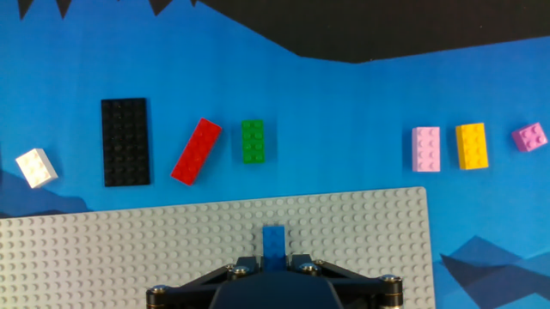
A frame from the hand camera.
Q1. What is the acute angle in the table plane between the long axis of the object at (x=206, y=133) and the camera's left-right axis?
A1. Approx. 63 degrees.

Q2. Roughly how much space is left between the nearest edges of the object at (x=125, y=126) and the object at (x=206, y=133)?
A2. Approx. 2 centimetres.

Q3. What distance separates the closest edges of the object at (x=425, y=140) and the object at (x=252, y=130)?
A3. Approx. 11 centimetres.

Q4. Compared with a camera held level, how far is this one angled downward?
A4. Approx. 88 degrees.

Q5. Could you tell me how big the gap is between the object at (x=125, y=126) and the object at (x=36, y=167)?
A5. Approx. 3 centimetres.

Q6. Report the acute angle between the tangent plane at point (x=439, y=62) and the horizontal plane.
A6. Approx. 0 degrees.

